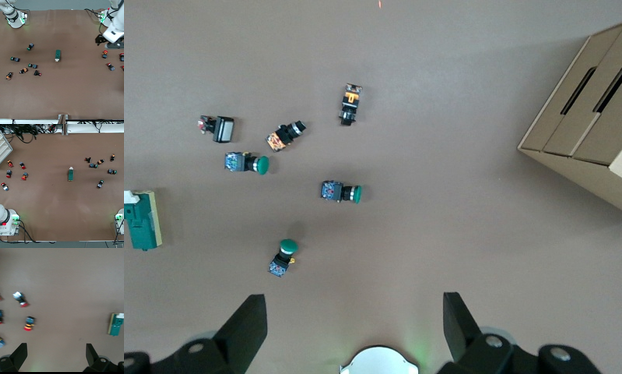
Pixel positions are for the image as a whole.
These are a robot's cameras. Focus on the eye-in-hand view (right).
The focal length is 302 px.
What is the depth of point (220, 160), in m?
0.620
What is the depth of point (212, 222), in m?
0.651
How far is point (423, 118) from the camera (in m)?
0.599
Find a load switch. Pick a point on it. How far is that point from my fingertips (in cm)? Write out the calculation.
Where the fingertips would meet: pixel (354, 297), depth ≈ 16.4 cm
Load switch: pixel (142, 221), depth ≈ 61.3 cm
Ahead = object depth - fingertip depth = 61.3 - 16.4 = 44.9 cm
Right of the fingertips ≈ -46.7 cm
Down from the fingertips ≈ 0.7 cm
Total distance = sqrt(ahead^2 + right^2 + down^2) = sqrt(44.9^2 + (-46.7)^2 + 0.7^2) = 64.8 cm
